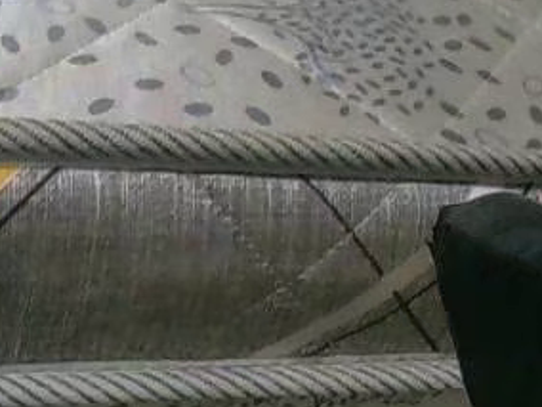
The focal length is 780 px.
In this photo, does the point at (506, 136) lie less than 200 mm from the point the shot was taken from?
=> no
I need to know: is the point at (224, 316) over 400 mm from the camera?
=> no
Kindly provide the distance between the point at (224, 316) and the point at (506, 136). Answer in mm. Answer in a sentence.
=> The distance is about 111 mm.
How far does the camera sit from the point at (397, 192) (mm)? Tell me briefly.
=> Depth: 241 mm.
What is the distance between the camera and the point at (478, 369) (mm)? Tell me briefly.
=> 97 mm from the camera.
I'd like the distance from the camera to the point at (166, 174). Answer in mm. Answer in a sentence.
=> I'd estimate 214 mm.
How far is the point at (165, 207) from where the picture was taken (mm)? Tell me briefly.
=> Around 213 mm.
How much distance separates the camera from the point at (273, 255) (mm)? Tell me briefly.
=> 229 mm, roughly.
